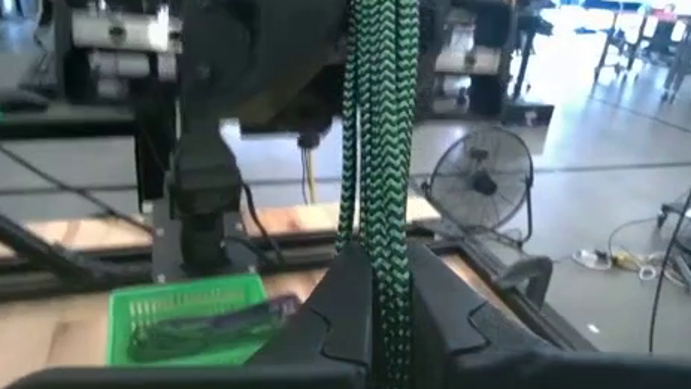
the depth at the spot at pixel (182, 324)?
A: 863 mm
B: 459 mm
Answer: B
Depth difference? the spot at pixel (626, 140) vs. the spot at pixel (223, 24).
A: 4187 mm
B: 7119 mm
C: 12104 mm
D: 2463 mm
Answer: A
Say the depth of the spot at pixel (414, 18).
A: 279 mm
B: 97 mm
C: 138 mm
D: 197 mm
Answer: B
